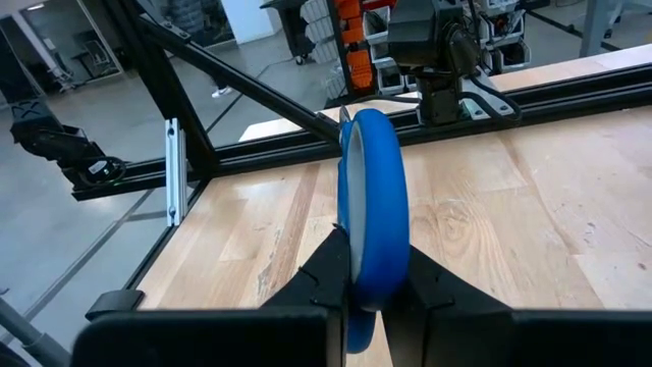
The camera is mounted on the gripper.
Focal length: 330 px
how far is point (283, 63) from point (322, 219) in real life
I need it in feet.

Approx. 13.9 ft

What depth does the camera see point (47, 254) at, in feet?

Approx. 7.1 ft

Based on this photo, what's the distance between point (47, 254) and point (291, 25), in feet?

Approx. 9.7 ft

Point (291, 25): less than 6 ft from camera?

No

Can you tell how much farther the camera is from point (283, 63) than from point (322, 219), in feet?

Approx. 12.7 ft

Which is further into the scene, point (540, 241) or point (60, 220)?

Point (60, 220)

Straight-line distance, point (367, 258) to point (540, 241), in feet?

Approx. 0.9 ft

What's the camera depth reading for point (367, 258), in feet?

Approx. 0.2 ft

